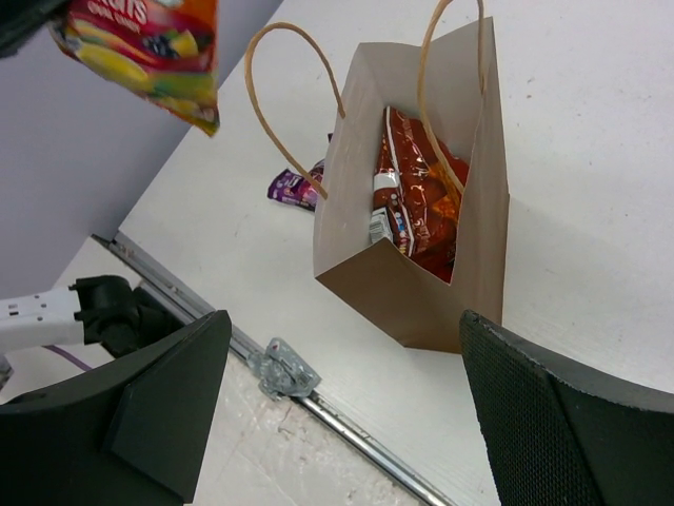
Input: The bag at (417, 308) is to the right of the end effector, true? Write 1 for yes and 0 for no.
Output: 1
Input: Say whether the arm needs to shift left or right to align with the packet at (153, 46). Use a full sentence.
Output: In this image, the packet at (153, 46) sits on the gripper's left.
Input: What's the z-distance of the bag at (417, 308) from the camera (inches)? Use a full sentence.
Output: The bag at (417, 308) is at a depth of 13.2 inches.
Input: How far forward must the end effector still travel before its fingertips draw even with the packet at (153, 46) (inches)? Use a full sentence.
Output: Along the tool axis, the packet at (153, 46) sits beyond the tool tip by 7.2 inches.
